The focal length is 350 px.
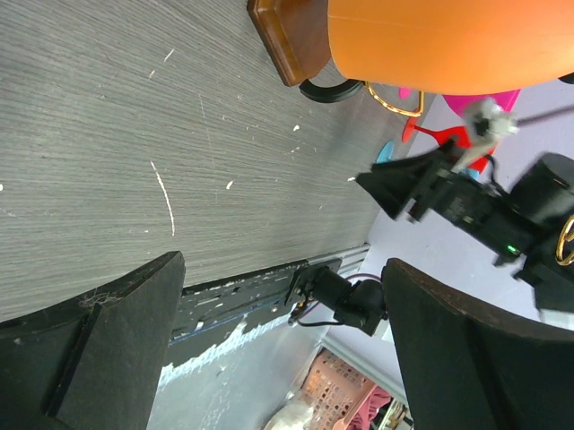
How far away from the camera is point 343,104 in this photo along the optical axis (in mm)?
456

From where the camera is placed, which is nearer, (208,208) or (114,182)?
(114,182)

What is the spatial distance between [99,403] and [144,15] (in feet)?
0.683

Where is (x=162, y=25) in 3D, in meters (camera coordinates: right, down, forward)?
(-0.077, -0.119, 0.216)

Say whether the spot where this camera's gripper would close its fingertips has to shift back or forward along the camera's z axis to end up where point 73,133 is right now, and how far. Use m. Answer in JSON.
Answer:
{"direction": "forward", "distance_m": 0.054}

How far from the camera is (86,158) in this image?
0.710ft

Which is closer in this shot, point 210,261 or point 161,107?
point 161,107

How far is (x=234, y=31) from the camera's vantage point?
262 mm

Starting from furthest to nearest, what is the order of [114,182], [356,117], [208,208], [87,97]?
[356,117] > [208,208] > [114,182] > [87,97]

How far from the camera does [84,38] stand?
0.186m

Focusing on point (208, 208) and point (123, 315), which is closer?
point (123, 315)

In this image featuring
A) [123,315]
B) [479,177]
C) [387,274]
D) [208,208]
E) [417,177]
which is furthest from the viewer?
[479,177]

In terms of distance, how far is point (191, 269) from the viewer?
0.355m

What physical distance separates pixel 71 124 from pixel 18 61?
40mm

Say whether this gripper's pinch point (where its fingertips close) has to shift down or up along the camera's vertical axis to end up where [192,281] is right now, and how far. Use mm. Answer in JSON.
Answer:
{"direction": "down", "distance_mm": 51}

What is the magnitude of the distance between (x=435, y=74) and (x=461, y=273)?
800mm

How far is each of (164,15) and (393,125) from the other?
51.7 centimetres

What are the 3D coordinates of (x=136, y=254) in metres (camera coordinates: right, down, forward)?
(-0.124, 0.031, 0.287)

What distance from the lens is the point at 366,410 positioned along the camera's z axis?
94.8 cm

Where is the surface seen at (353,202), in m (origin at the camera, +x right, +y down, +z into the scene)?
(0.126, -0.028, 0.668)

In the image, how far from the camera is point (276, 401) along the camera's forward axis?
883mm

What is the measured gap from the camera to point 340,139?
0.496 metres

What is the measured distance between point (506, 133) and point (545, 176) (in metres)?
0.059

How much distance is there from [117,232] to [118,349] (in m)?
0.189

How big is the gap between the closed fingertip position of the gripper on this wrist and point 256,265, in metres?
0.324

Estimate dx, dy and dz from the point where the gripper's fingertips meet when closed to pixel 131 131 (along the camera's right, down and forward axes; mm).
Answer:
(-102, -74, 83)

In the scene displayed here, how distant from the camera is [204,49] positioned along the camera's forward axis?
0.249m
